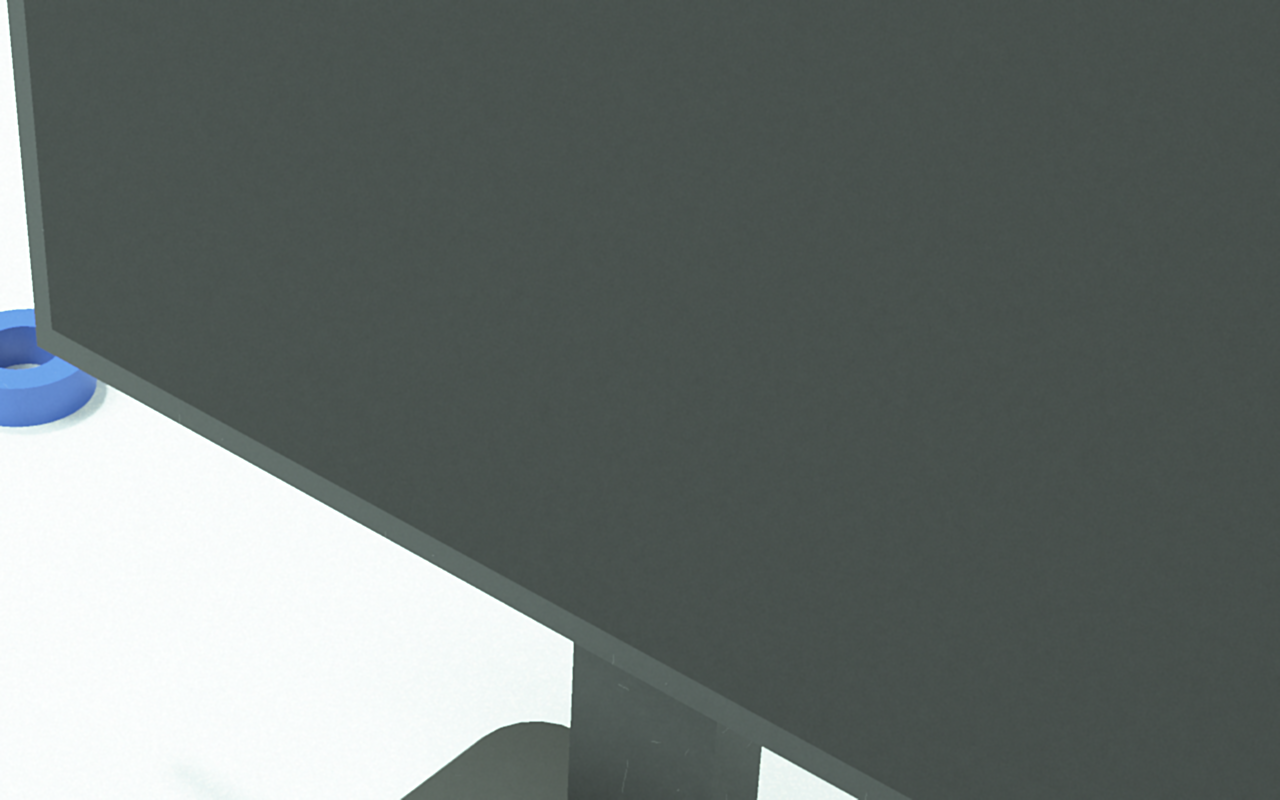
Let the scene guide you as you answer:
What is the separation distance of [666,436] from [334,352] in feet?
0.424

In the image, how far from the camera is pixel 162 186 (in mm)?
913

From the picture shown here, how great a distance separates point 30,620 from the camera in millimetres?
1098

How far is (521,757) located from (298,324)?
0.208 meters

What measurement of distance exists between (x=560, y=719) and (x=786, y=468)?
0.299 m

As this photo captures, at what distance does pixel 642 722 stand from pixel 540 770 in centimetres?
14.3

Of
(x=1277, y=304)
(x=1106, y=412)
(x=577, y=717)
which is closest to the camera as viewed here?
(x=1277, y=304)

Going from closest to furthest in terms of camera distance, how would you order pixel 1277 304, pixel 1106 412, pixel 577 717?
pixel 1277 304, pixel 1106 412, pixel 577 717

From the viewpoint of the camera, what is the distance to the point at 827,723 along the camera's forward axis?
32.45 inches

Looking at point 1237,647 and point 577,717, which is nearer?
point 1237,647

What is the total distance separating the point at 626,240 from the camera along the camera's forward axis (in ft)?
2.596

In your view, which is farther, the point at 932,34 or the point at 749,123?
the point at 749,123

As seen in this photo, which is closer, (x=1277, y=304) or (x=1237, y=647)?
(x=1277, y=304)

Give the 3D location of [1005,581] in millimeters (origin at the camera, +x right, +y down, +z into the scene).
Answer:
(93, 46, 757)

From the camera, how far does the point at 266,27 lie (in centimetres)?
84.8

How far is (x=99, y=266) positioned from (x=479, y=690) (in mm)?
225

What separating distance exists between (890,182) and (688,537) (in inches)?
5.78

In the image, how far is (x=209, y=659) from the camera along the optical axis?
42.69 inches

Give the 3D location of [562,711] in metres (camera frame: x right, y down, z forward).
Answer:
(-0.028, 0.112, 1.069)

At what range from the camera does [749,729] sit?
0.848 m

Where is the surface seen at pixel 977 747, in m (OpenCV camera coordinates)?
(0.090, 0.093, 0.790)

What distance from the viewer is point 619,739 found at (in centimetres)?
90.4

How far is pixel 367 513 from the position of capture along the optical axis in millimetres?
920
